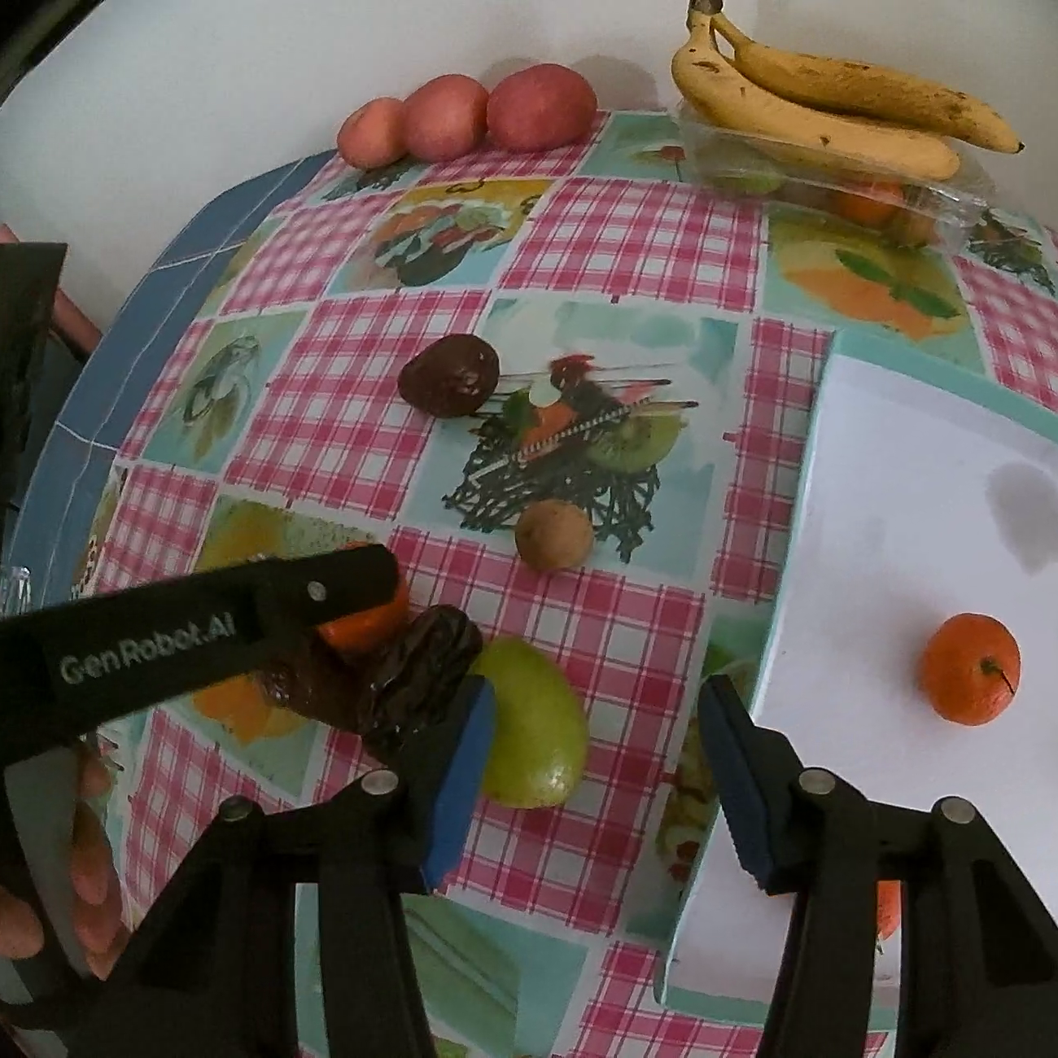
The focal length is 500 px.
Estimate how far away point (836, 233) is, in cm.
20.9
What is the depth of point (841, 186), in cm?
17.9
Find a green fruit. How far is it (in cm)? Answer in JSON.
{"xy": [534, 725], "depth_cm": 12.9}
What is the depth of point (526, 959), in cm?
13.3
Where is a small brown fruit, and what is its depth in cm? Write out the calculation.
Position in the image: (554, 534)
Endpoints: (514, 536), (594, 536)
Span in pixels = 594 - 514 = 80 px
Physical span: about 2.6 cm
Depth = focal length * physical span / span in pixels = 500 * 2.6 / 80 = 16.2 cm
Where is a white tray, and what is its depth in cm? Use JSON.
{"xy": [1002, 522], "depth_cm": 15.1}
